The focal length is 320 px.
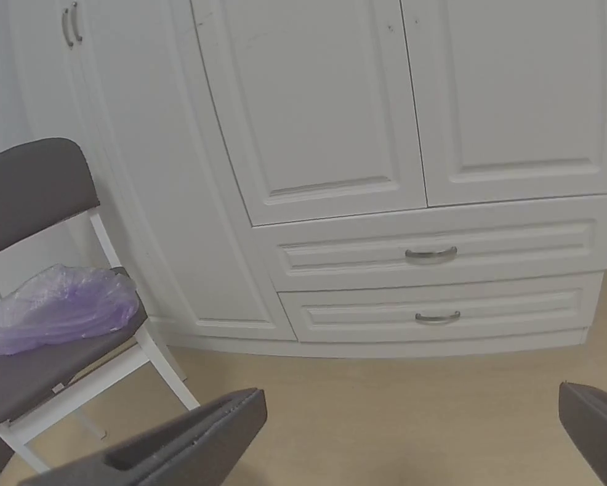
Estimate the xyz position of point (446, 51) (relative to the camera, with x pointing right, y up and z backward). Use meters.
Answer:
(0.218, 0.321, -0.437)

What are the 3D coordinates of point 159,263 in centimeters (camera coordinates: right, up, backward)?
(-42.8, -6.0, -95.2)

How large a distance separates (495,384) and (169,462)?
2.647 ft

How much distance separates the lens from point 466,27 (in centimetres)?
40.4

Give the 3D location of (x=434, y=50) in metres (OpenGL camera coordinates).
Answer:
(0.200, 0.322, -0.444)

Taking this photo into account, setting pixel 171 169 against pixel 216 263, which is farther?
pixel 216 263

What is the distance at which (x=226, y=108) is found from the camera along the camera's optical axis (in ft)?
2.089

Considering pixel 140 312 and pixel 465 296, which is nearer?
pixel 140 312

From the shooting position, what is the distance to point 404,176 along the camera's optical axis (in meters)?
0.571

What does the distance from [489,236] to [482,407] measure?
0.403m

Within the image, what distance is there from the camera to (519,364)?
2.138ft

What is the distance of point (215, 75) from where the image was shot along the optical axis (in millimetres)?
610

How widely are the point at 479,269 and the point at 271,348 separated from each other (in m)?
0.659

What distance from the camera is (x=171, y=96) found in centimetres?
66.9

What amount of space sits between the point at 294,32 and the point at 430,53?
245 millimetres

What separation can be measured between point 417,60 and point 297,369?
84.2 cm

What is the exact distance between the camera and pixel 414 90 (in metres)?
0.489

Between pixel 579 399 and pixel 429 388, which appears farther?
pixel 429 388

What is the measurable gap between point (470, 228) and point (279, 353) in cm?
68.9

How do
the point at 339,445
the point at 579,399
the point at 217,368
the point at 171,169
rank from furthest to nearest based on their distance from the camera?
the point at 217,368, the point at 171,169, the point at 339,445, the point at 579,399

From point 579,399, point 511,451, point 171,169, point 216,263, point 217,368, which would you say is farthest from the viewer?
point 217,368

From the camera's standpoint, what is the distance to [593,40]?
31.7cm

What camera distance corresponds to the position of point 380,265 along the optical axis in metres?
0.681
